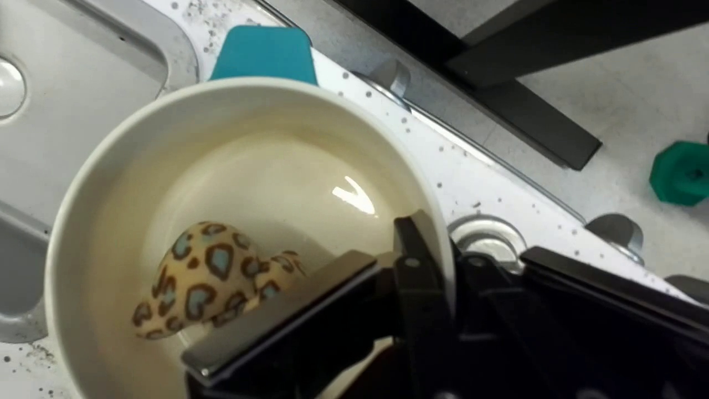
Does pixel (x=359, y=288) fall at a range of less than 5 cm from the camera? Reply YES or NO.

NO

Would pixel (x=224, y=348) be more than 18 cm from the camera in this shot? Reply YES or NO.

NO

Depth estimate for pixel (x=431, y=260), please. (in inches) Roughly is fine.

About 5 in

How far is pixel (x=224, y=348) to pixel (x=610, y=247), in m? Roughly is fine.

About 0.21 m

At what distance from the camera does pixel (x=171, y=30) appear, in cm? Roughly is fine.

About 19 cm

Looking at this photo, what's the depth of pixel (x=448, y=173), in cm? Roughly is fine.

About 20 cm

